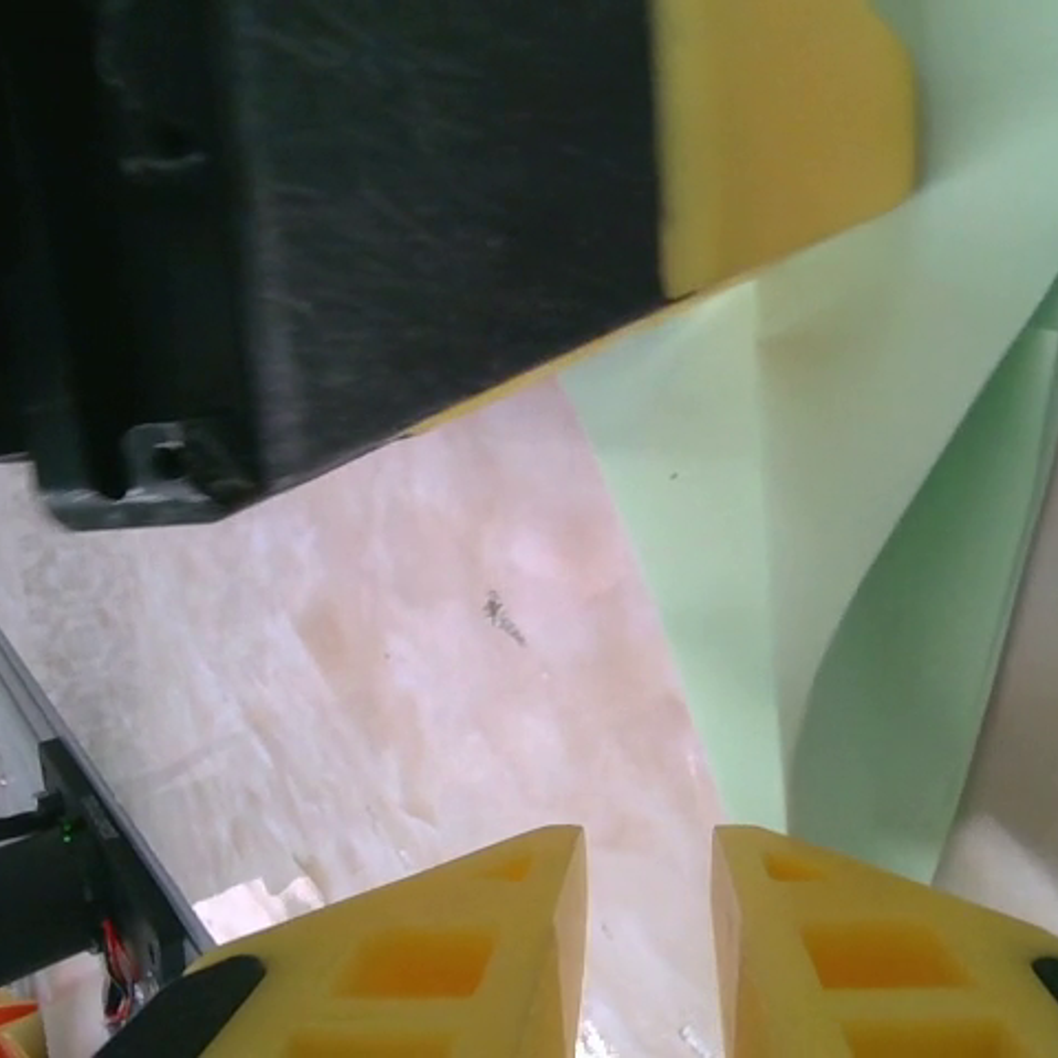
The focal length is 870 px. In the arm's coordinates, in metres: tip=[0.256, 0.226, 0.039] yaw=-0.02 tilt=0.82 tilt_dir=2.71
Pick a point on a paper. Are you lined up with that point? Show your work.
Paper: at (770, 430)
Where the gripper would land if lowered straight down: (807, 781)
Error right in the picture ≈ -0.005 m
Error up in the picture ≈ 0.046 m
Picture right, in the arm's axes = (cos(yaw), sin(yaw)) = (cos(-0.02), sin(-0.02)) = (1.000, -0.020)
Picture up, in the arm's axes = (-sin(yaw), cos(yaw)) = (0.020, 1.000)
Move = error right × picture right + error up × picture up = -0.005 × (1.000, -0.020) + 0.046 × (0.020, 1.000) = (-0.004, 0.046) m
New position = tip + move = (0.256, 0.226) + (-0.004, 0.046) = (0.252, 0.272) m
Length of the move = √((-0.004)² + 0.046²) = 0.046 m
Lined up (within 0.02 m)? 0.046 ≥ 0.02, so no
